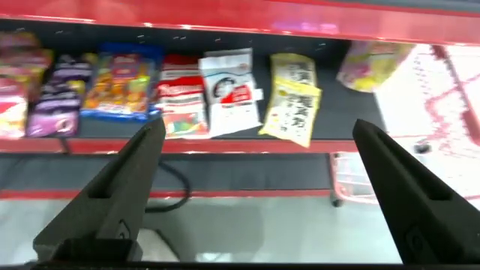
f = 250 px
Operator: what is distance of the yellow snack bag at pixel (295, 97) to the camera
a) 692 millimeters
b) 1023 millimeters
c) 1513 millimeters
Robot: a
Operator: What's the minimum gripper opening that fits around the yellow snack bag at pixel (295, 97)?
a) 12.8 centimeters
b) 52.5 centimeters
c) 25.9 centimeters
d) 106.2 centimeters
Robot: a
